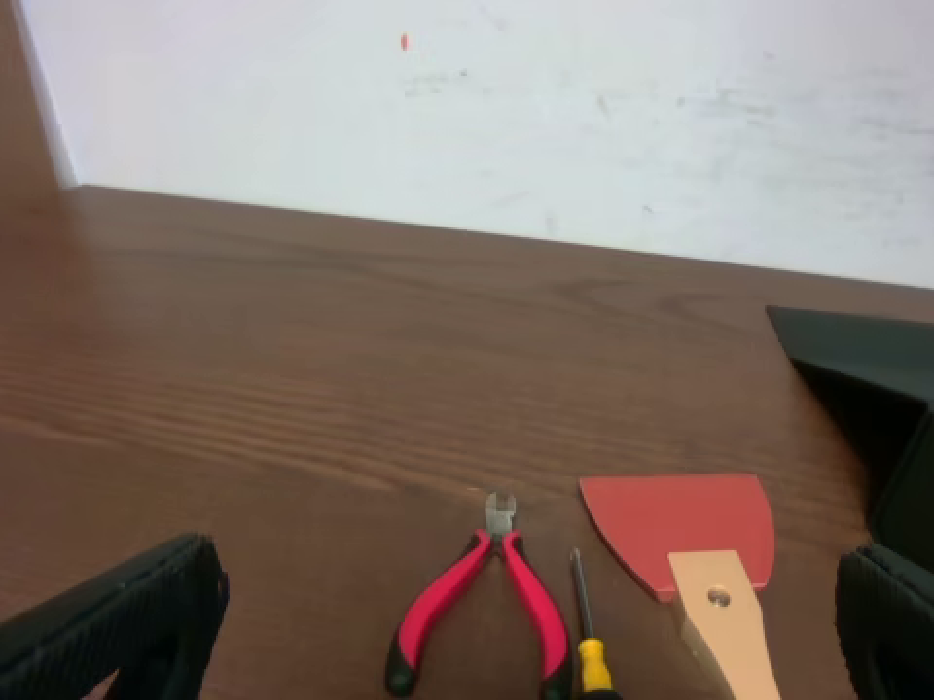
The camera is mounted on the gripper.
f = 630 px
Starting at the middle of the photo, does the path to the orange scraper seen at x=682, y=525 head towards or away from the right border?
Towards.

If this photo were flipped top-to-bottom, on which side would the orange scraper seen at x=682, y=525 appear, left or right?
Right.

